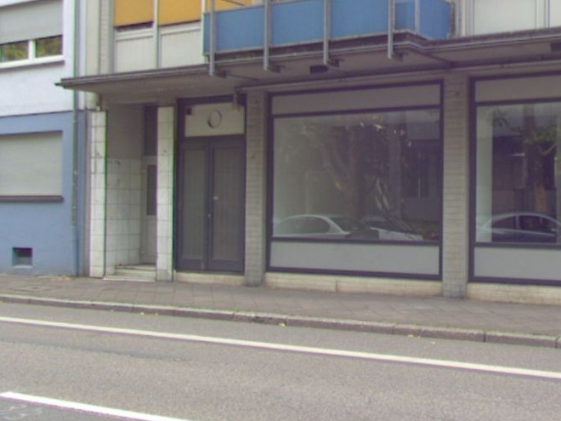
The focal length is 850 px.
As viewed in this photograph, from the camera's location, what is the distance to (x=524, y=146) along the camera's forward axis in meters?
24.6

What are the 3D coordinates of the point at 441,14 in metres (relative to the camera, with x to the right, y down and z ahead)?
(2.42, -2.89, 12.57)

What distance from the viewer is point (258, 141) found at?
50.1 feet

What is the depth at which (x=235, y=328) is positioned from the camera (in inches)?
461

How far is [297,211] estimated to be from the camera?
52.1 feet

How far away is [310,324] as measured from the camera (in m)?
11.7

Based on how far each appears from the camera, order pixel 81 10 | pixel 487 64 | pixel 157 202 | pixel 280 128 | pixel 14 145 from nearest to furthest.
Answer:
pixel 487 64
pixel 280 128
pixel 157 202
pixel 81 10
pixel 14 145

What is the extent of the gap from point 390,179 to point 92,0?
23.2ft

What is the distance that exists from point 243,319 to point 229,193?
12.6ft

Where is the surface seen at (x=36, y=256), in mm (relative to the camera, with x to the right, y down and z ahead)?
(-4974, 926, 18967)

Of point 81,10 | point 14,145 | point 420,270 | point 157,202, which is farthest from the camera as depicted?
point 14,145

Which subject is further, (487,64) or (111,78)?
(111,78)

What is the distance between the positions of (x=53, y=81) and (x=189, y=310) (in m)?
7.47

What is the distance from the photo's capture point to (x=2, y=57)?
20453 mm

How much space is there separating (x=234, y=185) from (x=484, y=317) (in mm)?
6046

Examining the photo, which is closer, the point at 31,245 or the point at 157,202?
the point at 157,202

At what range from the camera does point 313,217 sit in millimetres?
16266

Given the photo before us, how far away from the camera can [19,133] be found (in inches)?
766

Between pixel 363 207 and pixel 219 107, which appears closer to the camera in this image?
pixel 219 107

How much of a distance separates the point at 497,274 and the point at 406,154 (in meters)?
6.88

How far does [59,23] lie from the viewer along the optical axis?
61.4ft

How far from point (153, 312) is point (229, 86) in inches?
172

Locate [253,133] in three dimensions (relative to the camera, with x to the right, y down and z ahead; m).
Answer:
(-0.43, -1.33, 15.32)
